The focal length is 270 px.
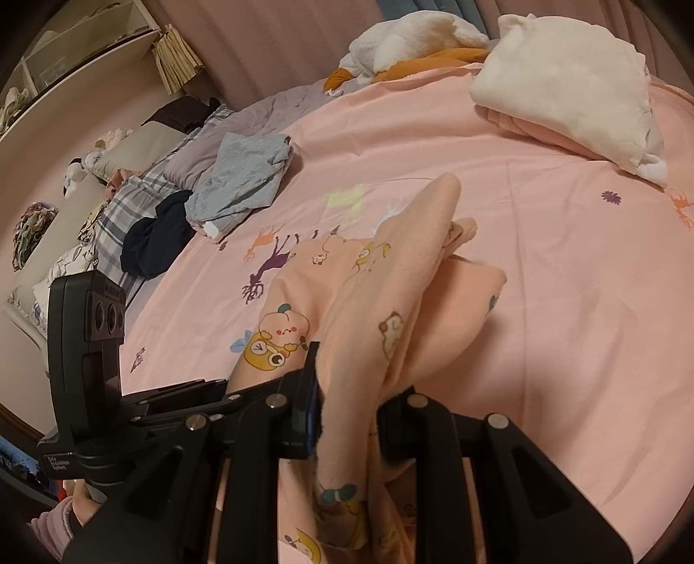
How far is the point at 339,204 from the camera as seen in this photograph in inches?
14.12

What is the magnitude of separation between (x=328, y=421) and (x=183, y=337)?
1.191 feet

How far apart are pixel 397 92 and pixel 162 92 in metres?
1.592

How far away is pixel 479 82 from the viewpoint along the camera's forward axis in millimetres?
248

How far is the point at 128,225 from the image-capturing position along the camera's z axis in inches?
24.23

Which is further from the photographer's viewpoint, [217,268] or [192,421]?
[217,268]

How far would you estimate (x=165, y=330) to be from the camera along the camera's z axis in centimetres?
38.1

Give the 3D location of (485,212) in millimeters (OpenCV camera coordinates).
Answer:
(137, -71, 234)

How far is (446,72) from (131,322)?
875mm

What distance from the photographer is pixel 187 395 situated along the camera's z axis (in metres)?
0.147

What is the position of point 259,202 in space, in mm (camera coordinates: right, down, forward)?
(-173, -155, 477)

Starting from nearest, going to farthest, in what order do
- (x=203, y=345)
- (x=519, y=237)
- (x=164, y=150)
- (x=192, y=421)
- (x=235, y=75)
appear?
(x=192, y=421) < (x=519, y=237) < (x=203, y=345) < (x=164, y=150) < (x=235, y=75)

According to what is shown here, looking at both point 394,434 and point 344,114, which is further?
point 344,114

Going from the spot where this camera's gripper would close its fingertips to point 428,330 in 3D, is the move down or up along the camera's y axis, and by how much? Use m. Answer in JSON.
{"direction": "up", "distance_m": 0.019}

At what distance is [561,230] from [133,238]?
0.888 meters

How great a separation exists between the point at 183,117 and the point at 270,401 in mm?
1467

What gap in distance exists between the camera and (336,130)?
1.437ft

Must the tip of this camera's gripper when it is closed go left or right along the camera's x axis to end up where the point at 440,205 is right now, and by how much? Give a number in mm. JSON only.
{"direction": "right", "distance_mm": 33}

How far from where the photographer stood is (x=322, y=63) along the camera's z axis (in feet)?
3.061

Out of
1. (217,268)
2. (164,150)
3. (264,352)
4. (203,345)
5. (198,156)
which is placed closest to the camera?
(264,352)

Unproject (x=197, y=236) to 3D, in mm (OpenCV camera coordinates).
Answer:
(-367, -114, 561)

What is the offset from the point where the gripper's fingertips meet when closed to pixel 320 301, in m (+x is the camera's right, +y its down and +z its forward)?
(-0.021, -0.024, 0.057)

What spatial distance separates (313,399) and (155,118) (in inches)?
60.46

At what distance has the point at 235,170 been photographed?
0.532 meters

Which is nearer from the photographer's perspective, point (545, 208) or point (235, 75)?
point (545, 208)

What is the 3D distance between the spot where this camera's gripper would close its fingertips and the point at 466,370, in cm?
8.6

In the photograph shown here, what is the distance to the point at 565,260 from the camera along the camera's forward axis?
16.3 centimetres
